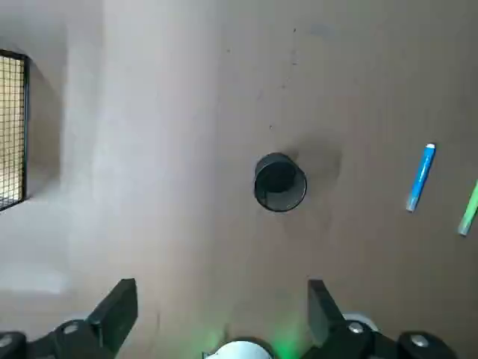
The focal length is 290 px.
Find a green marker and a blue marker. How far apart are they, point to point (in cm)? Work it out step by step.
Green marker: at (465, 224), depth ≈ 58.3 cm
Blue marker: at (429, 152), depth ≈ 54.9 cm
Difference in the image plane ≈ 17.1 cm
Depth difference = 58.3 - 54.9 = 3.4 cm
Distance = √(difference in the image plane² + depth difference²) = √(17.1² + 3.4²) = 17.4 cm
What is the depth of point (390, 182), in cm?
56.9
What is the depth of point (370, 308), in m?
0.648
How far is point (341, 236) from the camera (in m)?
0.605
